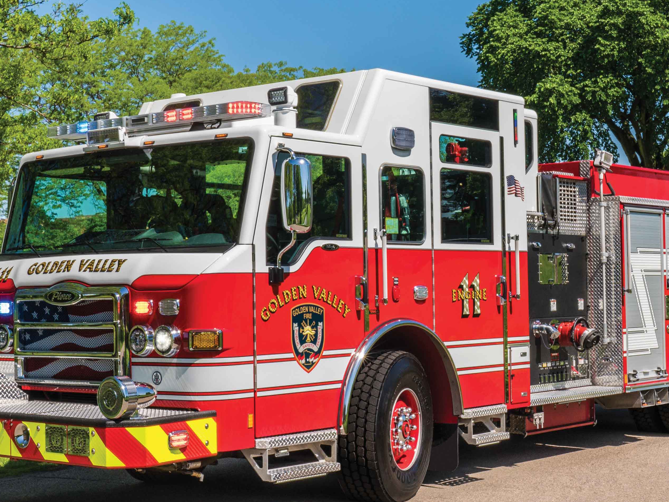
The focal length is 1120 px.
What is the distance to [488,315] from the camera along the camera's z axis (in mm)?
9239

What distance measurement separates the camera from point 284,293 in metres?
7.32

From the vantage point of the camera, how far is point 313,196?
7.45 metres

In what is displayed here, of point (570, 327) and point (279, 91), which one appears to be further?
point (570, 327)

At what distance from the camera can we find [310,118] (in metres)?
8.28

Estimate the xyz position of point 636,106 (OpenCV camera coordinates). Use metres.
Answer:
(10.54, -5.05, 40.10)

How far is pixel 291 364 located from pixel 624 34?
33005mm

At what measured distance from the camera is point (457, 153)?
9.02m

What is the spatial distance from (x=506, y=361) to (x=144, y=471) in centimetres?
314

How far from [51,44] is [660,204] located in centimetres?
728

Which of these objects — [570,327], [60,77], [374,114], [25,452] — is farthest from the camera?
[60,77]

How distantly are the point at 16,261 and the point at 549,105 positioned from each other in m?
30.8

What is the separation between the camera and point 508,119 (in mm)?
9642

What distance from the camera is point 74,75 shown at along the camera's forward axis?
42.7 m

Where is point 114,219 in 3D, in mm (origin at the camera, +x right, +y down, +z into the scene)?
(-1520, -218, 7676)

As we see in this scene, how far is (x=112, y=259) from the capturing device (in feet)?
23.7

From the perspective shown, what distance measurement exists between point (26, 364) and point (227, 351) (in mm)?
1634

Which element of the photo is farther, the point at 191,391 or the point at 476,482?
the point at 476,482

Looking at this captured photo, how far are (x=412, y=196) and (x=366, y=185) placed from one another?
2.04 feet

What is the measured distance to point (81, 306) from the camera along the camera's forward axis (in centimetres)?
723

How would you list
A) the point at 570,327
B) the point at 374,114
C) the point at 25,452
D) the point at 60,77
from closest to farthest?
the point at 25,452, the point at 374,114, the point at 570,327, the point at 60,77

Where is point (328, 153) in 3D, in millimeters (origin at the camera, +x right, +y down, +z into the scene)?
(-44, -672, 7734)

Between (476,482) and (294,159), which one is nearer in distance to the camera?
(294,159)
